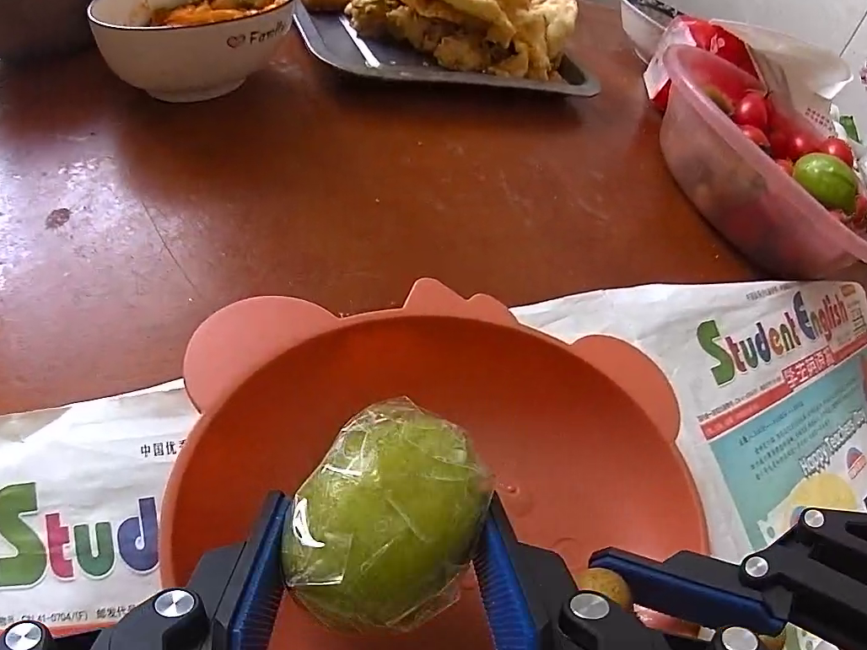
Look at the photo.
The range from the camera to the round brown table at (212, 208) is 201 mm.
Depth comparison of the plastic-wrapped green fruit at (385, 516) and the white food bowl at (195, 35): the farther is the white food bowl.
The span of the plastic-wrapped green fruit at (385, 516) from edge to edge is 38 mm.
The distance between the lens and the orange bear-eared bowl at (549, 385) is 162 mm.
